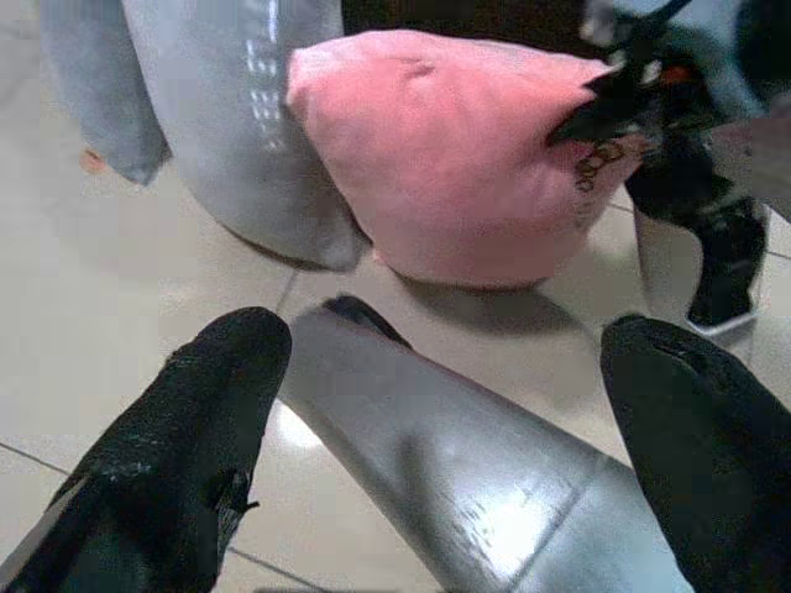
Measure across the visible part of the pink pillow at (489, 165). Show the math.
Physical span ≈ 26.4 cm
Edges: (313, 142), (620, 182)
Apparent span = √((620 - 313)² + (182 - 142)²) = 310 px
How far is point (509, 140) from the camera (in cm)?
38.1
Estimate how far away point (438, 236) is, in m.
0.48
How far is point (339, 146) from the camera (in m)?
0.42
